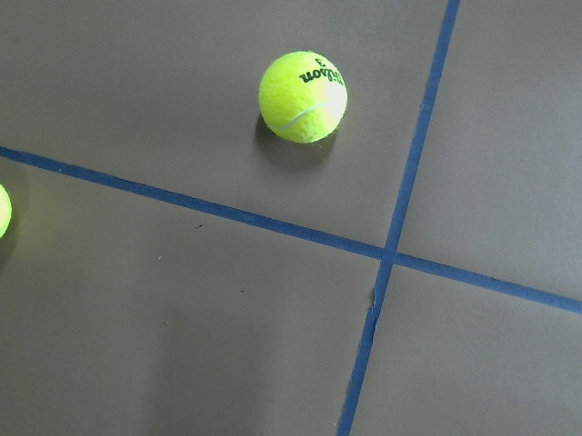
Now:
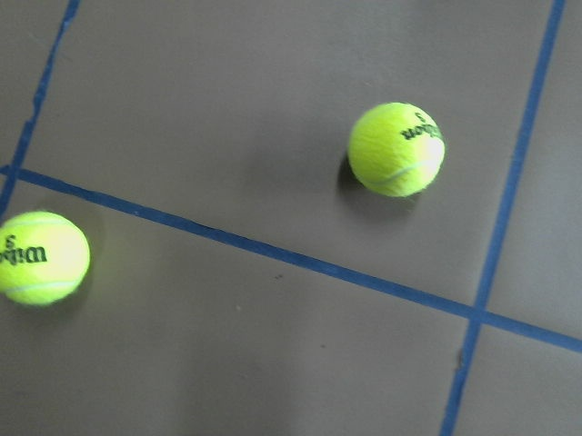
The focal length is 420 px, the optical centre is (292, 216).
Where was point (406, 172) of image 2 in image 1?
[306, 114]
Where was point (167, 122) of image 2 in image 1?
[88, 80]
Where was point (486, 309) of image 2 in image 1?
[398, 250]
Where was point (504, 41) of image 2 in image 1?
out of view
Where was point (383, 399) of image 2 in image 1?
[301, 339]
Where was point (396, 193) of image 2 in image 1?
[302, 138]
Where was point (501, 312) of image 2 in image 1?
[412, 252]
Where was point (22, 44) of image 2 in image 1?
out of view
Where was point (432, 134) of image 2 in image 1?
[331, 78]
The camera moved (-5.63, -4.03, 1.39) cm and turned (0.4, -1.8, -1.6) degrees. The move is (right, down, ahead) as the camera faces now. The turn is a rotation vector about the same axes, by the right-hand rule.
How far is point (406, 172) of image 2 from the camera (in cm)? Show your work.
In image 1: (306, 114)
Lens distortion: small
With the camera's turn undone = (306, 114) rotated by (-0.4, 1.8, 1.6) degrees = (322, 118)
Disparity in x = 322 − 406 = -84 px
Pixels from centre = 322 − 292 = 30 px
Depth = (focal length × move right − pixels from centre × move ahead) / disparity = (420 × (-5.63) − 30 × 1.39) / (-84) = (-2364.6 − 41.7) / (-84) = -2406.3 / (-84) = 28.6 cm
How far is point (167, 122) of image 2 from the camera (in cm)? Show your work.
In image 1: (88, 80)
Lens distortion: small
With the camera's turn undone = (88, 80) rotated by (-0.4, 1.8, 1.6) degrees = (108, 80)
Disparity in x = 108 − 167 = -59 px
Pixels from centre = 108 − 292 = -184 px
Depth = (focal length × move right − pixels from centre × move ahead) / disparity = (420 × (-5.63) − (-184) × 1.39) / (-59) = (-2364.6 − (-255.76)) / (-59) = -2108.84 / (-59) = 35.7 cm
